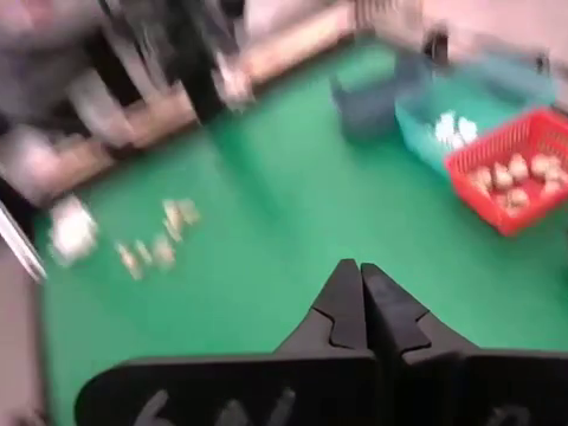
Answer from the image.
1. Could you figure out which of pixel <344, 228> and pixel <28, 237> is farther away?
pixel <28, 237>
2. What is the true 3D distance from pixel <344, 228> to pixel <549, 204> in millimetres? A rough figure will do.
236
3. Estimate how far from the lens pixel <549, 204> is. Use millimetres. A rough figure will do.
391
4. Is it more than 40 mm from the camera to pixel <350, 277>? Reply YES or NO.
YES
